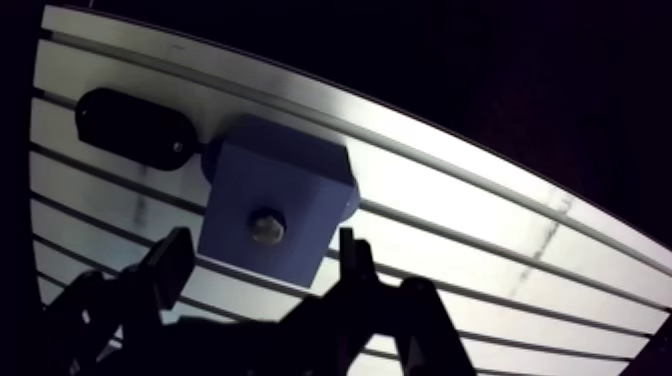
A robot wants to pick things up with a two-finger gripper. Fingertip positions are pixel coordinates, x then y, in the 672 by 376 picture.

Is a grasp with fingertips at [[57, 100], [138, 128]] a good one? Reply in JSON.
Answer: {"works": false, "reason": "finger_hits_object"}

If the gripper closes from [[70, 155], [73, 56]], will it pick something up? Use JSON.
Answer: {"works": false, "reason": "misses"}

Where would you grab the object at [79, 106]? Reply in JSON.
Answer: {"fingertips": [[126, 163], [135, 85]]}

